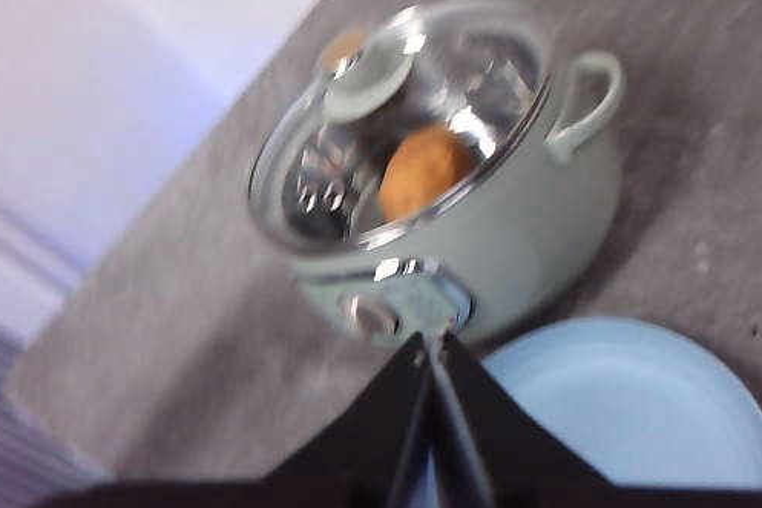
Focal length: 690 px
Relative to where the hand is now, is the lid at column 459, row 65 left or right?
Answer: right
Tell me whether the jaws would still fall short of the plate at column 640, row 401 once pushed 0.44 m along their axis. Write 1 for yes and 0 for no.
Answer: 0
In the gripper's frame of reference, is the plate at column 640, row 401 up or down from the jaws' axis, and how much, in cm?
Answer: down: 16.5 cm
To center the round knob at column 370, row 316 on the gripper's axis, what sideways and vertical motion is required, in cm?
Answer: left: 3.7 cm; down: 13.8 cm
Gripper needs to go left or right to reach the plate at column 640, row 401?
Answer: right
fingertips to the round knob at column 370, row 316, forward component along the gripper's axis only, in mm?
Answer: approx. 256 mm
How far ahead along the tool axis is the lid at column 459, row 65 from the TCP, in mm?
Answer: approx. 424 mm
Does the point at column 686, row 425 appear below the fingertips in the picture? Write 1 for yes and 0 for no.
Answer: 1
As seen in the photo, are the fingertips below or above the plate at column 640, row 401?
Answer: above
